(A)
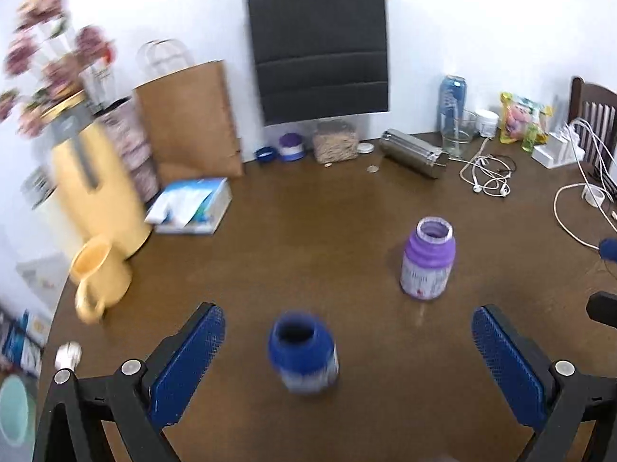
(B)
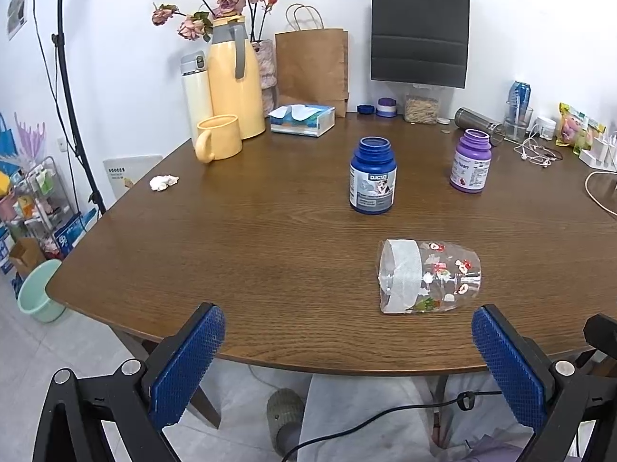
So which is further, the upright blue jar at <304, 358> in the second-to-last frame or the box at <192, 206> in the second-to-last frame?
the box
